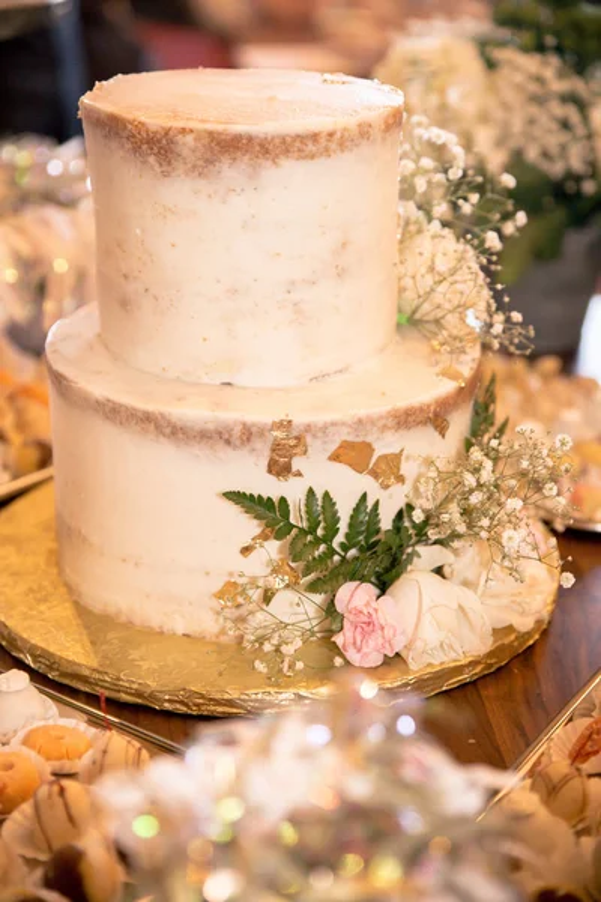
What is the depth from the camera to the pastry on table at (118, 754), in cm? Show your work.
Edge pixels: (83, 759), (149, 759)
True size across the line of sight ≈ 2.7 cm
Size in pixels = 149 − 83 = 66 px
Focal length ≈ 1710 px
Distance from the camera = focal length × true size ÷ size in pixels = 1710 × 2.7 ÷ 66 = 70.0 cm
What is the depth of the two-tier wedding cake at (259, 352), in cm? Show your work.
Edge pixels: (220, 72), (220, 637)
True size across the line of sight ≈ 25.7 cm
Size in pixels = 637 − 72 = 565 px
Distance from the camera = focal length × true size ÷ size in pixels = 1710 × 25.7 ÷ 565 = 77.8 cm
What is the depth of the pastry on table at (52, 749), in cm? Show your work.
Edge pixels: (19, 732), (77, 771)
True size across the line of sight ≈ 3.0 cm
Size in pixels = √((77 − 19)² + (771 − 732)²) = 70 px
Distance from the camera = focal length × true size ÷ size in pixels = 1710 × 3.0 ÷ 70 = 73.3 cm
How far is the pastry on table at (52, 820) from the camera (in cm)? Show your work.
Edge pixels: (16, 853), (88, 786)
True size across the line of sight ≈ 3.8 cm
Size in pixels = √((88 − 16)² + (853 − 786)²) = 98 px
Distance from the camera = focal length × true size ÷ size in pixels = 1710 × 3.8 ÷ 98 = 66.3 cm
